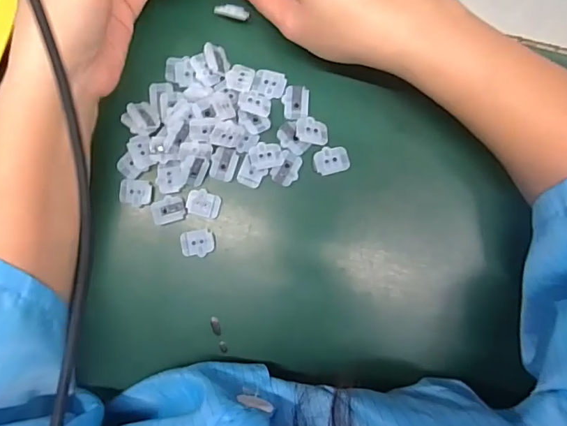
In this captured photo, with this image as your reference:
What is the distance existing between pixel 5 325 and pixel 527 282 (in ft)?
0.95

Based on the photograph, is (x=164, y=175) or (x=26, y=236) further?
(x=164, y=175)

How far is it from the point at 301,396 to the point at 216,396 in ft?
0.17

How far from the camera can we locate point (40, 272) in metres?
0.24

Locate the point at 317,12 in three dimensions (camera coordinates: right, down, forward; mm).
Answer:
(18, -107, 238)

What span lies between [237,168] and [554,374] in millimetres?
204

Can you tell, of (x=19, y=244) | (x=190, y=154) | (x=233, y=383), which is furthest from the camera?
(x=190, y=154)

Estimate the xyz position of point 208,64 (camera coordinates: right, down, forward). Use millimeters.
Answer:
(-48, -95, 282)

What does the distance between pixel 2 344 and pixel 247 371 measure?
0.431ft

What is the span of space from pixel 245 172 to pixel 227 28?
0.345 ft

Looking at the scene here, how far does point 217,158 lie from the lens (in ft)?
0.94

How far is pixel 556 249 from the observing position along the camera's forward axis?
0.812ft

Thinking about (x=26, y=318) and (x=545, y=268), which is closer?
(x=26, y=318)

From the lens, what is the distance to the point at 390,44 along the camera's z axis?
0.23 meters

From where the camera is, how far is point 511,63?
0.23 meters

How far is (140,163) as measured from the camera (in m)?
0.28

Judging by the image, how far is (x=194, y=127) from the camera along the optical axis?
0.27m

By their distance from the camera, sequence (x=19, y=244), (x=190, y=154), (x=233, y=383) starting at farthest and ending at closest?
(x=190, y=154)
(x=233, y=383)
(x=19, y=244)

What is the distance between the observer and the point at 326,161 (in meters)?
0.29

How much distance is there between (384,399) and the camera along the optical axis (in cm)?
22.8

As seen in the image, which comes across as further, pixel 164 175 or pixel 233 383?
pixel 164 175

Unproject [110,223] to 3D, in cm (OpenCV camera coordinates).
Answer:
(-13.0, 0.8, 32.4)

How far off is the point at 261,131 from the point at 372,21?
9.3 centimetres
